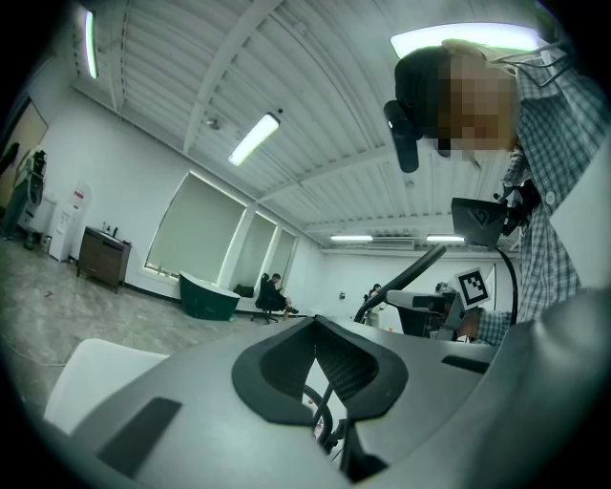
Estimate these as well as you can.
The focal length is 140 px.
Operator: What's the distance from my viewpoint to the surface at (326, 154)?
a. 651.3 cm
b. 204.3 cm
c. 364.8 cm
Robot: b
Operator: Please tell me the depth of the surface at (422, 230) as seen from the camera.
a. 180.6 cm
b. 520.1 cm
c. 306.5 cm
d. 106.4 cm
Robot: c
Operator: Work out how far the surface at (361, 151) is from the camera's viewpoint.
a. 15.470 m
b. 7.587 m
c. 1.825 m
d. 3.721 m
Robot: c
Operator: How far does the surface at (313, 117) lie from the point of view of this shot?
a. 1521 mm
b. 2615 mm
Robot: a
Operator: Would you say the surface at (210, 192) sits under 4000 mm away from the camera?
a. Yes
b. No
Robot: a
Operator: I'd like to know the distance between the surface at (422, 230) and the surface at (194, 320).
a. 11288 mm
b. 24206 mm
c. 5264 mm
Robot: c
